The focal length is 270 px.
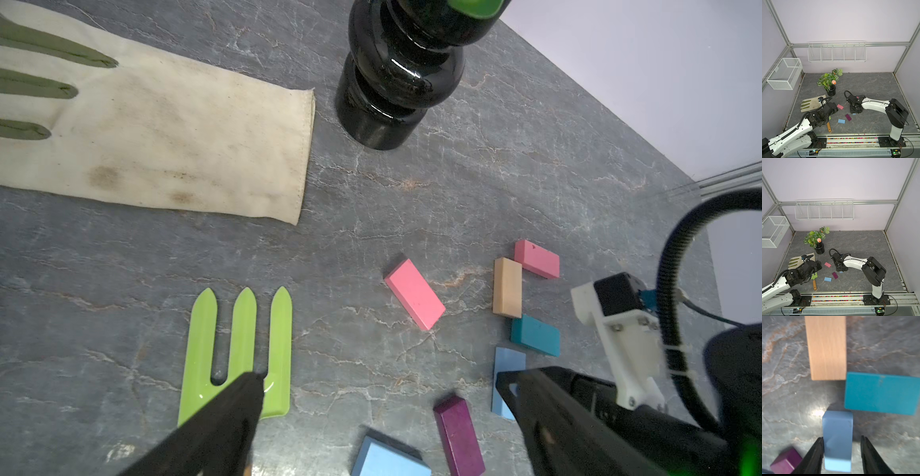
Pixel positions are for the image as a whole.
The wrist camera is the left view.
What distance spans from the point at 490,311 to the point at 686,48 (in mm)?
532

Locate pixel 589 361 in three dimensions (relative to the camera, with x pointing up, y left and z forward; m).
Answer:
(-0.153, -0.264, 0.343)

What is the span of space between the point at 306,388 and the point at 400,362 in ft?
0.275

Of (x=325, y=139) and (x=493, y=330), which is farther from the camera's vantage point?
(x=493, y=330)

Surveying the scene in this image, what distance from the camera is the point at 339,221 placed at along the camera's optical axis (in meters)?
0.257

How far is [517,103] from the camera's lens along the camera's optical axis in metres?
0.413

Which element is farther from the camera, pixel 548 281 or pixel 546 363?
pixel 548 281

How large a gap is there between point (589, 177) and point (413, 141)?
33.2 cm

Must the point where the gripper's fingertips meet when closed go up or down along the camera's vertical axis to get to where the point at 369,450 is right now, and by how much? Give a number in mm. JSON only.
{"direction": "down", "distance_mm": 107}

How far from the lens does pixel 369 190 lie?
277mm

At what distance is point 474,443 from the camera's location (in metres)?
0.244

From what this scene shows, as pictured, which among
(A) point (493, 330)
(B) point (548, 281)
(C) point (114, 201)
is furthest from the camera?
(B) point (548, 281)

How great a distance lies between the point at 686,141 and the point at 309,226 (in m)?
0.782

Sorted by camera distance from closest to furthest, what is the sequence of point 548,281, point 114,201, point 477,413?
point 114,201, point 477,413, point 548,281

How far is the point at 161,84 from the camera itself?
218 millimetres

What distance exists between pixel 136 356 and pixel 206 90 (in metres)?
0.203

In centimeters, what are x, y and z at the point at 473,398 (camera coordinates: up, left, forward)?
(-15.4, -9.1, 26.9)

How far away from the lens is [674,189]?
56.2 cm

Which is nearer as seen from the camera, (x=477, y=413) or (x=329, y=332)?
(x=329, y=332)

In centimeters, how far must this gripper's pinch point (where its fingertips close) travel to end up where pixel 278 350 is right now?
14.3

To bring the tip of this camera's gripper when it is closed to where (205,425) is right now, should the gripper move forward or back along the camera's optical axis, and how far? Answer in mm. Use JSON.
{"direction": "back", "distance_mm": 25}

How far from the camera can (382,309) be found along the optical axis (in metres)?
0.253

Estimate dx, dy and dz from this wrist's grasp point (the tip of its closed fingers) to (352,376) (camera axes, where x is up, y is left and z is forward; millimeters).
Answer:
(-64, 27, 133)

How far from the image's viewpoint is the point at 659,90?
19.16 inches

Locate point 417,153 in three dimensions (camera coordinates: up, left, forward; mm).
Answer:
(88, -41, 313)

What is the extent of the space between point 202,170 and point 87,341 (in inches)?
5.07

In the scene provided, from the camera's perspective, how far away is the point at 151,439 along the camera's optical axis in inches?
6.81
